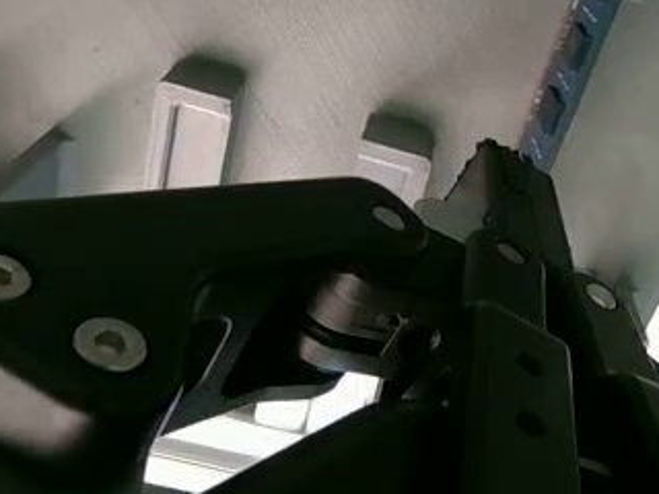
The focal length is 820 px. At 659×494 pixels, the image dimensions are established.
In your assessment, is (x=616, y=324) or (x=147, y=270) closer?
(x=147, y=270)

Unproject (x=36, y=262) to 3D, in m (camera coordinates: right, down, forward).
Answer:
(-0.029, 0.002, 0.086)

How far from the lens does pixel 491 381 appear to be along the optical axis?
8.8 cm

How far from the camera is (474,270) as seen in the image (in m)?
0.114

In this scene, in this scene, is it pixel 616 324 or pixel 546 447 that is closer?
pixel 546 447

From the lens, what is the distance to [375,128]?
195 mm

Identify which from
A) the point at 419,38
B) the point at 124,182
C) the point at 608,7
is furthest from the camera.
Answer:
the point at 124,182

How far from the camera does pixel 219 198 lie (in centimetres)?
10.7

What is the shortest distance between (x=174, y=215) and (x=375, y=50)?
0.340 ft

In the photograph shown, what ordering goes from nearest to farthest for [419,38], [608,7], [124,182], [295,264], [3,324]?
[3,324] < [295,264] < [608,7] < [419,38] < [124,182]

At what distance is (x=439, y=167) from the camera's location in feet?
0.661

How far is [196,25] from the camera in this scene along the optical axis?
19.4 centimetres

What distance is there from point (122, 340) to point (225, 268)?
0.060ft

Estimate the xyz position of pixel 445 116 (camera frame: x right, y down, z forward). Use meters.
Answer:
(0.028, -0.032, 0.196)

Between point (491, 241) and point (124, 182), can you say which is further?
point (124, 182)

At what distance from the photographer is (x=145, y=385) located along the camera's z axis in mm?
77

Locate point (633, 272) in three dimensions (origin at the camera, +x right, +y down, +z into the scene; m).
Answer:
(0.081, 0.007, 0.210)

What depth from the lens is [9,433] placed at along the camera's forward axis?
77 millimetres

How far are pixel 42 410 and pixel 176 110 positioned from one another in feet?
0.421

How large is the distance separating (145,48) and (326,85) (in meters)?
0.043

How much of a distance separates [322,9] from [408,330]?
0.329 ft

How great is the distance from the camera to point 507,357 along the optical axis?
9.3 cm
